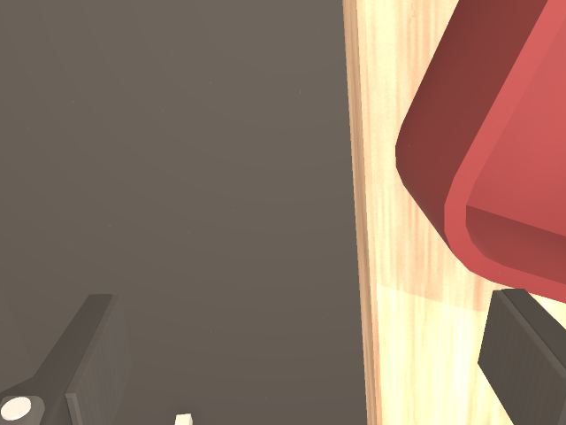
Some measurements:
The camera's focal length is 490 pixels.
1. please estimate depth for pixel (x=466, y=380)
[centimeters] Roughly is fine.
20 cm.
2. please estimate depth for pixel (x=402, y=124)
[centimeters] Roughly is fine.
15 cm.
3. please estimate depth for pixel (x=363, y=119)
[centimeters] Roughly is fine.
16 cm.
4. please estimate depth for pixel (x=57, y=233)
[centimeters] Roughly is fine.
112 cm.
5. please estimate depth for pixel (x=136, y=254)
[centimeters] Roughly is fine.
115 cm.
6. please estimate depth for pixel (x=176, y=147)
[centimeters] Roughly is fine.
105 cm.
